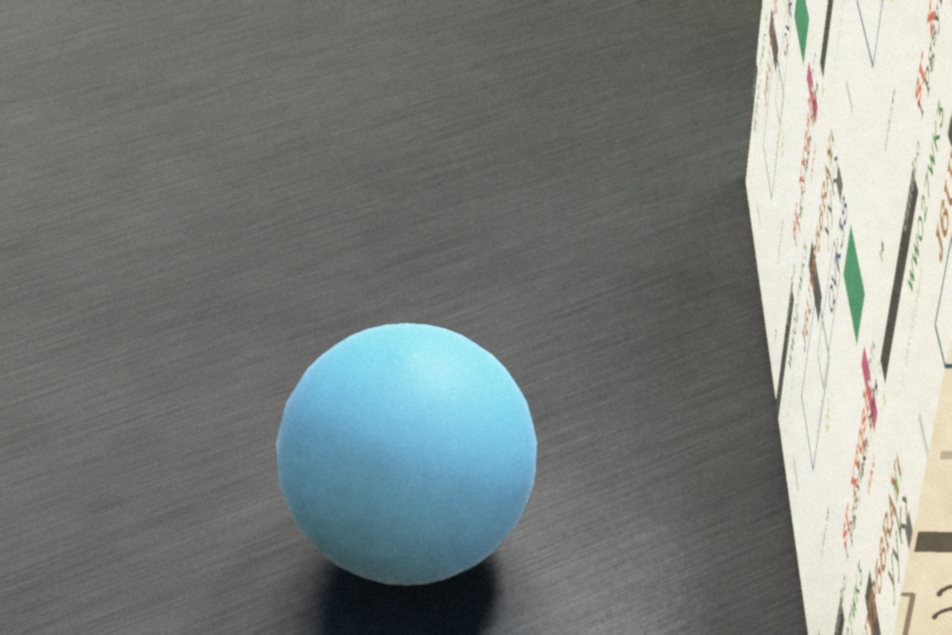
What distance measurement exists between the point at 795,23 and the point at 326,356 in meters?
0.17

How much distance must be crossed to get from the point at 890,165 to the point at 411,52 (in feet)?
1.14

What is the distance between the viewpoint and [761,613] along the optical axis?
1.745 feet

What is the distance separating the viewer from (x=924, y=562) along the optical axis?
40.0 centimetres

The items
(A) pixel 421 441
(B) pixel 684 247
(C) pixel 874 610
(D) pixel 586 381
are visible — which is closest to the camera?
(C) pixel 874 610

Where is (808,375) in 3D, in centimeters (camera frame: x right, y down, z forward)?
(8.6, 1.5, 53.4)

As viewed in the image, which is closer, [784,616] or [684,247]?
[784,616]

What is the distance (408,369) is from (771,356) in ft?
0.49

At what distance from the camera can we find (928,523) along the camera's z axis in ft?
1.29

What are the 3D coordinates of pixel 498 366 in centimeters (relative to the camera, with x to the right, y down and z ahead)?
(0.6, 1.2, 52.2)

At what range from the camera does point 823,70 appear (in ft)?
1.70

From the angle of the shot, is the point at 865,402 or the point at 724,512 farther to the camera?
the point at 724,512

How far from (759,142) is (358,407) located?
8.09 inches

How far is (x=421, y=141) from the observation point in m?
0.70

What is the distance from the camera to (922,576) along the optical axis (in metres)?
0.40

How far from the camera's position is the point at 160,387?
0.60 meters

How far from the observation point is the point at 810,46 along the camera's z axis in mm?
543

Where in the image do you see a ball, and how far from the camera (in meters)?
[407, 453], 0.496 meters
